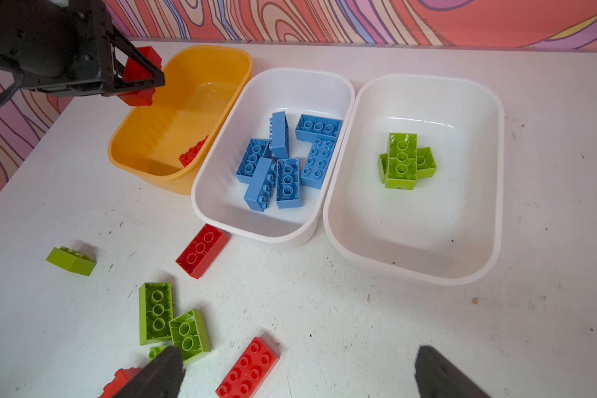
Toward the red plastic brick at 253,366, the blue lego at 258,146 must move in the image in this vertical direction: down.
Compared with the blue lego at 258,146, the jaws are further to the right in the image.
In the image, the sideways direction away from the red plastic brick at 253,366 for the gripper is right.
